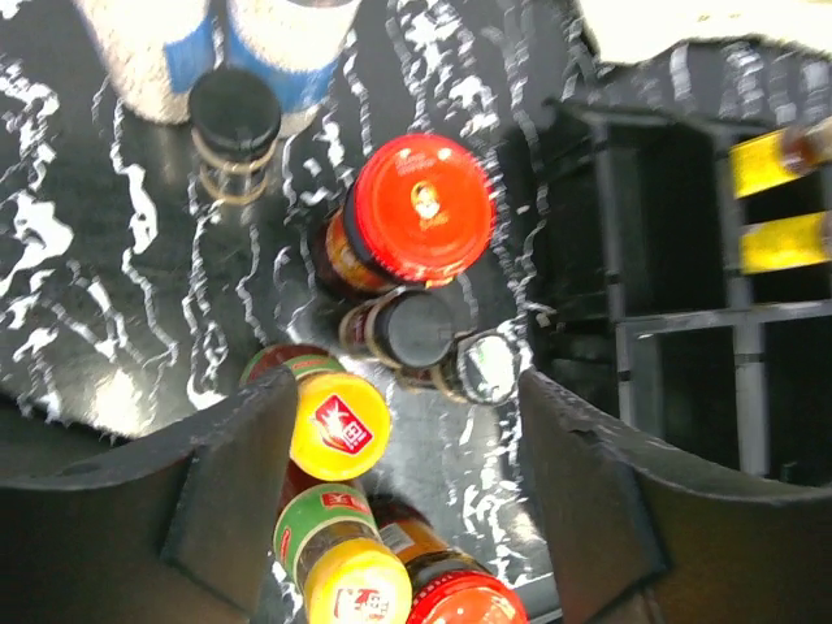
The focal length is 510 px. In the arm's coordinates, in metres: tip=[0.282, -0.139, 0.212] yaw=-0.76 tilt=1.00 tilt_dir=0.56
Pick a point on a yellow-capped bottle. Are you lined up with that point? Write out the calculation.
Yellow-capped bottle: pixel (338, 427)
Spot straight below the gripper: (305, 369)
Gap right in the picture ≈ -0.019 m, after correcting for the viewing angle (in raw pixels, the point is right of the landing spot)
Gap up in the picture ≈ -0.014 m
Picture right, in the arm's axes = (cos(yaw), sin(yaw)) = (cos(-0.76), sin(-0.76)) = (0.725, -0.689)
Picture up, in the arm's axes = (-sin(yaw), cos(yaw)) = (0.689, 0.725)
Move = gap right × picture right + gap up × picture up = -0.019 × (0.725, -0.689) + (-0.014) × (0.689, 0.725) = (-0.023, 0.003) m
Goal = tip + move = (0.282, -0.139) + (-0.023, 0.003) = (0.259, -0.136) m
Distance to move = √((-0.023)² + 0.003²) = 0.023 m
Lined up (within 0.02 m)? 0.023 ≥ 0.02, so no
